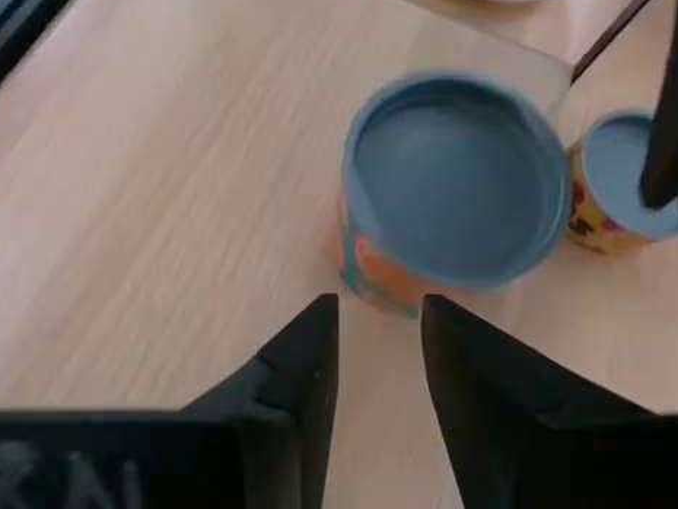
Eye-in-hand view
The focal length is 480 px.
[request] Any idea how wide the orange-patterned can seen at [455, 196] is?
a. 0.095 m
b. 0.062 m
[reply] b
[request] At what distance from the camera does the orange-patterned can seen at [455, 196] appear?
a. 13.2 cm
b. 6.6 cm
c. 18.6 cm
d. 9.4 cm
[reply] a
